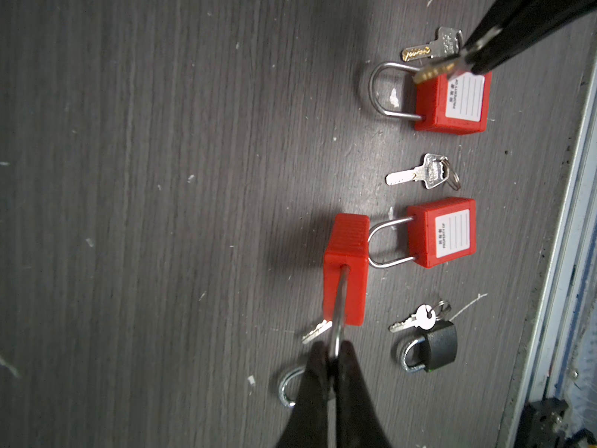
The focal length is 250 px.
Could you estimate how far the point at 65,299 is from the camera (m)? about 0.137 m
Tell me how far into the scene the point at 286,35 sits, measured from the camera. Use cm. about 13.7 cm
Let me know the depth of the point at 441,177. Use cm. about 17.2 cm
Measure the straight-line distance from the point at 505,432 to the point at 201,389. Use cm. about 30.8 cm
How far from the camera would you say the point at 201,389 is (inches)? about 6.3 in
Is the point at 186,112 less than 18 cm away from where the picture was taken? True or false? true
